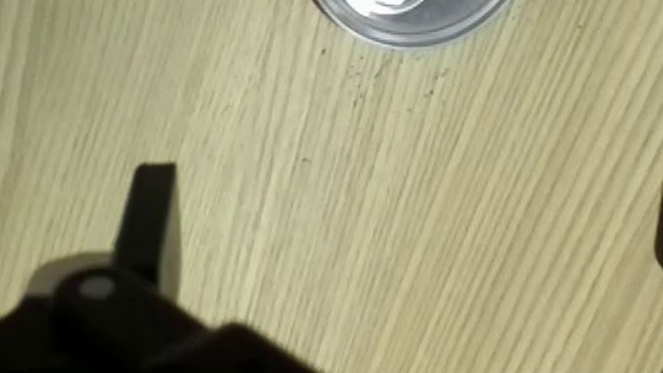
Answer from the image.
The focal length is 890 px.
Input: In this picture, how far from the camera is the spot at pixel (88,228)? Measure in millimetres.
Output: about 339 millimetres
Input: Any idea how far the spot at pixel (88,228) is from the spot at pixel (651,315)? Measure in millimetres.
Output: about 229 millimetres
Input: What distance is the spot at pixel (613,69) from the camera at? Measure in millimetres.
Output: about 334 millimetres
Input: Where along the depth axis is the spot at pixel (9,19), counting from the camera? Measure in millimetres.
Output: about 299 millimetres
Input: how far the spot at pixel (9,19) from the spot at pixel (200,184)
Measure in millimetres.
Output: about 92 millimetres
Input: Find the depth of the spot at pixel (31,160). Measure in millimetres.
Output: about 323 millimetres
